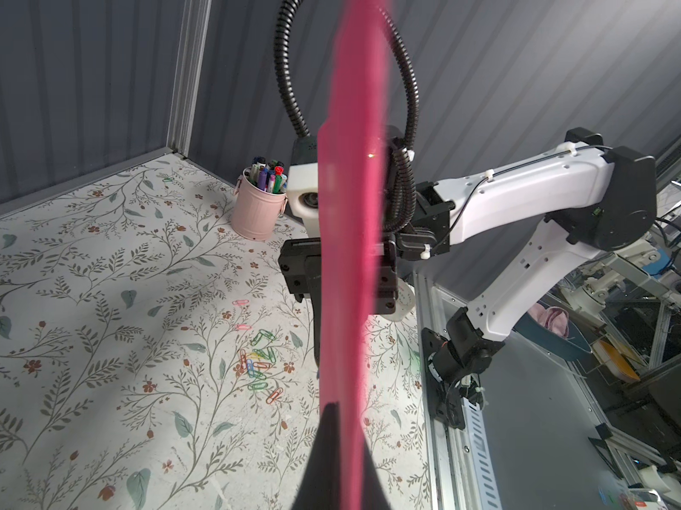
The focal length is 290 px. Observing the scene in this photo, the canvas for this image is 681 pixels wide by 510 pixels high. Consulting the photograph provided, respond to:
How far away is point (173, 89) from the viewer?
67.5 cm

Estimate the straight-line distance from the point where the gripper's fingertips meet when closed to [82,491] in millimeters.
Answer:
327

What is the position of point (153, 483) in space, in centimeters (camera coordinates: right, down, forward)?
(-18.9, 21.6, 28.6)

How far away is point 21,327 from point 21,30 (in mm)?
355

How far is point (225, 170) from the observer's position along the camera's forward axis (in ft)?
2.570

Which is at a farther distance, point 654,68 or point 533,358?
point 533,358

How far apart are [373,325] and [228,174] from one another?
0.546m

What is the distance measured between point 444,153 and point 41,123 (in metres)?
0.745

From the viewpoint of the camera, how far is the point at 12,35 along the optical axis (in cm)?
35.6

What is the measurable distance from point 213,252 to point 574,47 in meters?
0.773

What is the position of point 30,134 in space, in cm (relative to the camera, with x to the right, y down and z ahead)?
(-47.1, -17.2, 42.8)

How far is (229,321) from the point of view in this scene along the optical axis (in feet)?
1.485

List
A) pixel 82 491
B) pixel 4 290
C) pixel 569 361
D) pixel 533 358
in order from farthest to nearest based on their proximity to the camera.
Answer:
pixel 569 361, pixel 533 358, pixel 4 290, pixel 82 491

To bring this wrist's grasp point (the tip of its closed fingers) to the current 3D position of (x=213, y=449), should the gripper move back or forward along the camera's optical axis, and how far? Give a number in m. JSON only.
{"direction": "forward", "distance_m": 0.232}

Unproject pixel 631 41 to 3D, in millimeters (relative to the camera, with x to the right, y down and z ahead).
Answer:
(532, -366, 530)

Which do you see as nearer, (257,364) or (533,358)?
(257,364)

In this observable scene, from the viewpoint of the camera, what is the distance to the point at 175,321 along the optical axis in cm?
41.2

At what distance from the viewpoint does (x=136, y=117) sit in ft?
1.993

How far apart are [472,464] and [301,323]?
0.356 metres

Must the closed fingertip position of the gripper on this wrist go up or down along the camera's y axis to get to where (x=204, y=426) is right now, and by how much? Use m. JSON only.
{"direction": "down", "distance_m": 0.141}

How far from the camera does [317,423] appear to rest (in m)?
0.403

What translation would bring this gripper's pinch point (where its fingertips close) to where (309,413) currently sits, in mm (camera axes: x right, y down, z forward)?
(-43, 161, 313)

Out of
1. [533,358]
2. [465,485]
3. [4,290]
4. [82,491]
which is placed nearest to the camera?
[82,491]

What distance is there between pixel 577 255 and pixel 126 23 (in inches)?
31.28

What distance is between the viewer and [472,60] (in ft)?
1.897

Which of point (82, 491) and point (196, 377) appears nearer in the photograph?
point (82, 491)

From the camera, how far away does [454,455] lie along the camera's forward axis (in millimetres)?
467
